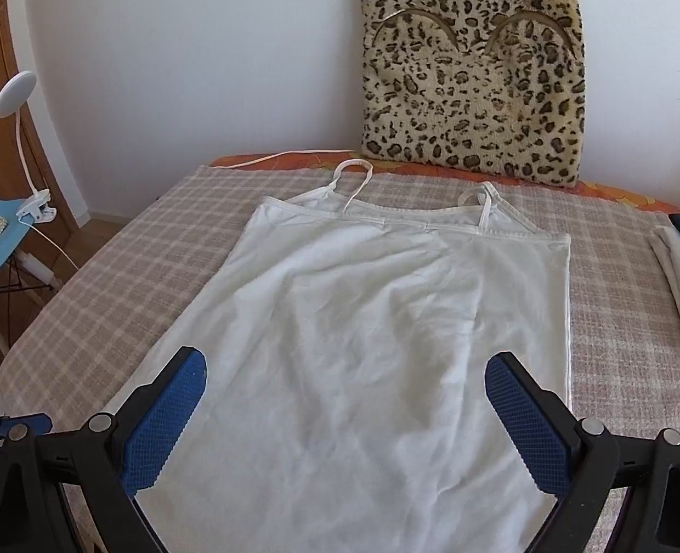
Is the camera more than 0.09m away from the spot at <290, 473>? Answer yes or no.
yes

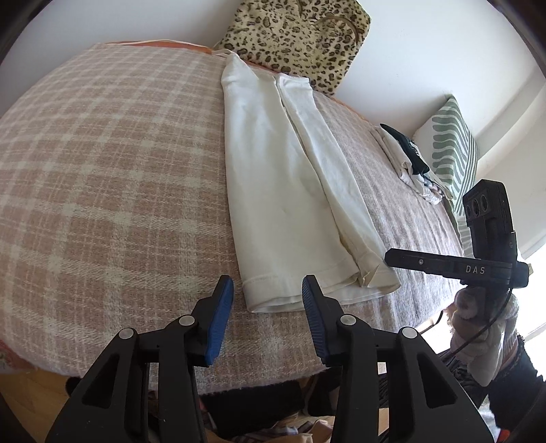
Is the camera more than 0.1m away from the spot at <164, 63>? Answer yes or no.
yes

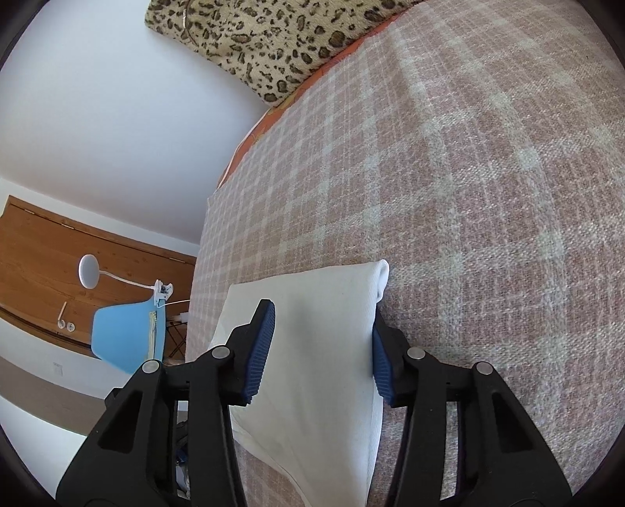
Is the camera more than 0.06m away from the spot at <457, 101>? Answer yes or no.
yes

